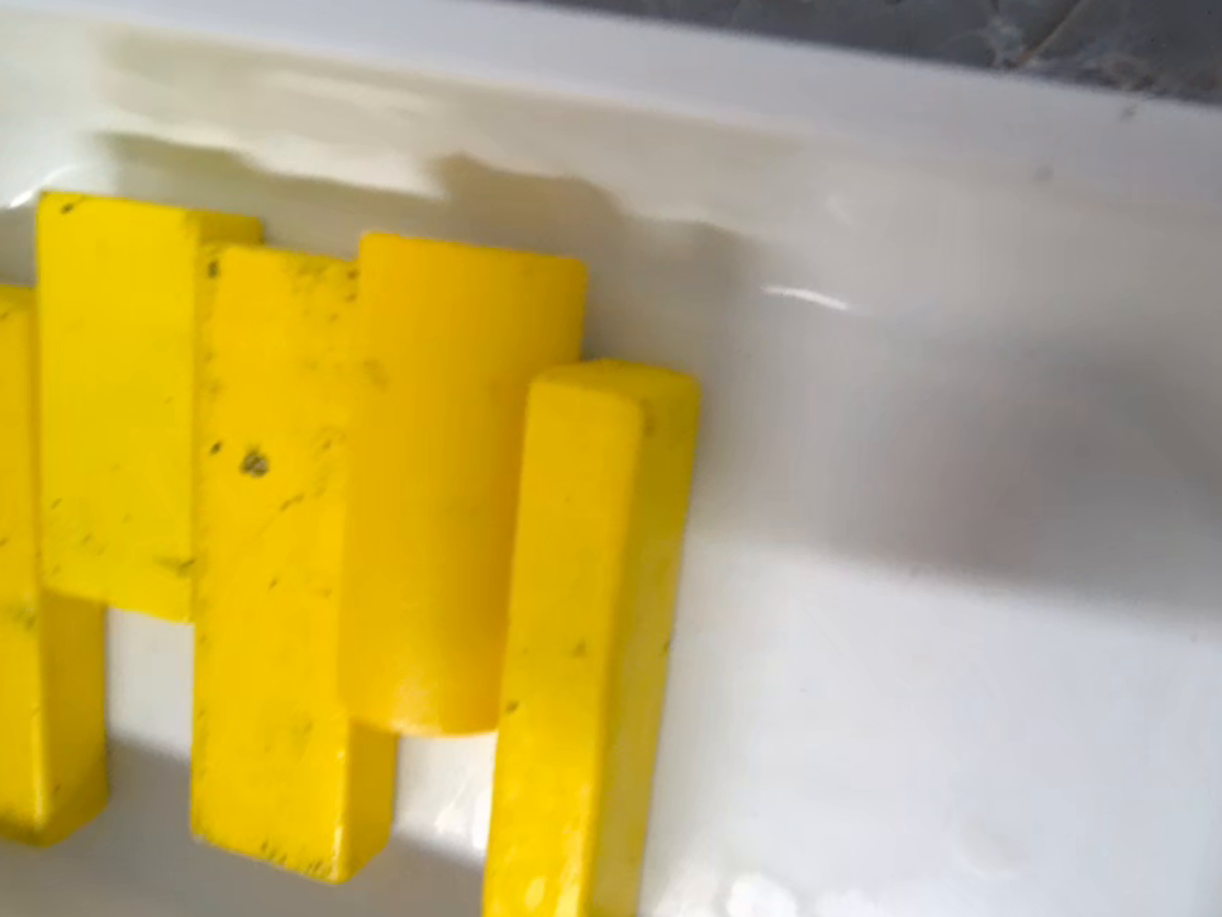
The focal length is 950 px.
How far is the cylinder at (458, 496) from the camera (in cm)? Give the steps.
Physical size ~ 6.0 cm
Edges: (445, 736), (473, 245)
Size in the image = sqrt((473 - 445)**2 + (736 - 245)**2) = 492 px
Distance from the camera = focal length * physical size / size in the image = 950 * 6.0 / 492 = 11.6 cm
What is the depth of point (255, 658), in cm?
14.7
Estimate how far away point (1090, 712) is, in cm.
13.0
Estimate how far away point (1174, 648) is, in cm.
12.6
